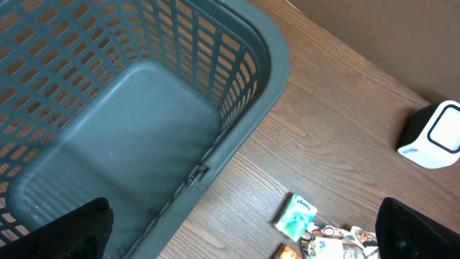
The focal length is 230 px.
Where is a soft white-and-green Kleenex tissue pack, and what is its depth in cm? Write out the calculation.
Position in the image: (299, 211)
Edge pixels: (284, 233), (306, 202)
Apparent size = sqrt((306 - 284)^2 + (233 - 202)^2) = 38 px
Physical size ≈ 7.4 cm
Distance = focal length * physical size / apparent size = 230 * 7.4 / 38 = 44.8 cm
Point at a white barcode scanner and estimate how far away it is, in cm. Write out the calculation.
Position in the image: (430, 139)
Edge pixels: (428, 106), (428, 167)
Apparent size = 167 - 106 = 61 px
Physical size ≈ 13.2 cm
Distance = focal length * physical size / apparent size = 230 * 13.2 / 61 = 49.8 cm
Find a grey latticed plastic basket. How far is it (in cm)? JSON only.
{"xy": [144, 80], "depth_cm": 46.6}
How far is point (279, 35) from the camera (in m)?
0.226
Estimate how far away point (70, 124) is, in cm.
42.0
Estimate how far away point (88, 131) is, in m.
0.433
